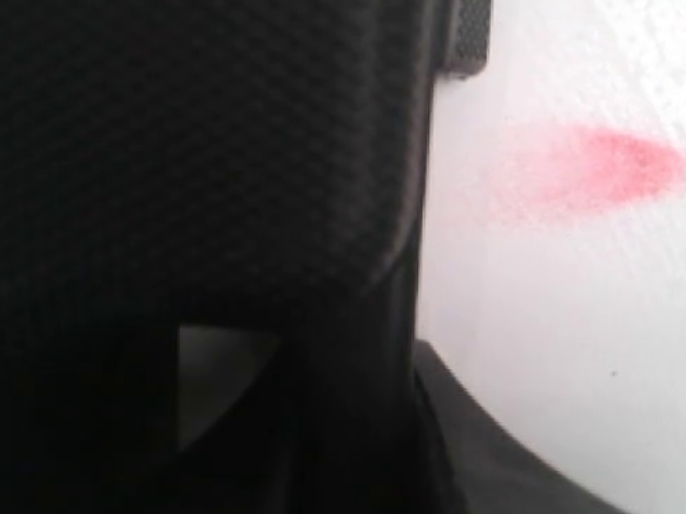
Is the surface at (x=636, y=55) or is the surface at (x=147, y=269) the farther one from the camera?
The surface at (x=636, y=55)
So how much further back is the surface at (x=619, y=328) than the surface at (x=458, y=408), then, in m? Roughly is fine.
0.03 metres
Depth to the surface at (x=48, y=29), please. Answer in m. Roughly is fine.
0.07 metres
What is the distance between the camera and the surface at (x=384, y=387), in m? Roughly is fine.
0.09 metres
